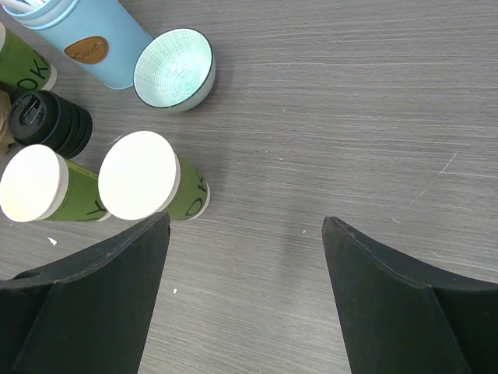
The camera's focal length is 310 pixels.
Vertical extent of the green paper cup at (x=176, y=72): 2.3 inches.
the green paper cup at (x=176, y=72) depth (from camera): 16.5 inches.
